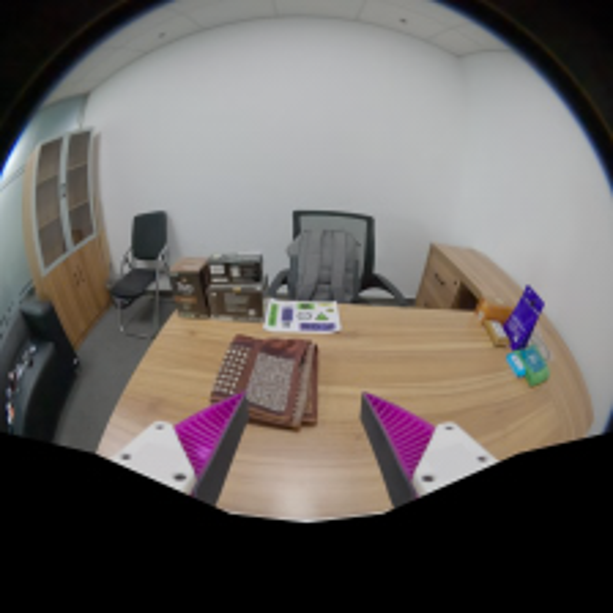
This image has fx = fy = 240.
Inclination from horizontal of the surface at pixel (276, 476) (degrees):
0
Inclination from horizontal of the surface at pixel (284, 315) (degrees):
0
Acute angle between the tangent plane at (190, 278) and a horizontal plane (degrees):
86
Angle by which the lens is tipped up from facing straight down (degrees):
55
